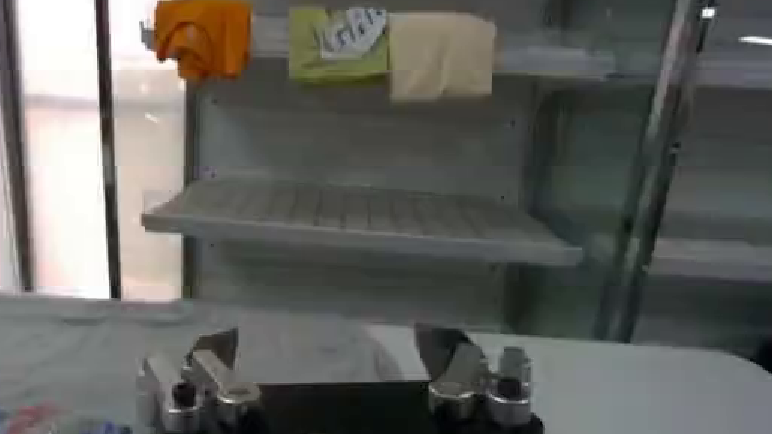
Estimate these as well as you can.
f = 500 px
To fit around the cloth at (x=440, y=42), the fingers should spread 186 mm.
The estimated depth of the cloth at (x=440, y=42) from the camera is 900 mm.
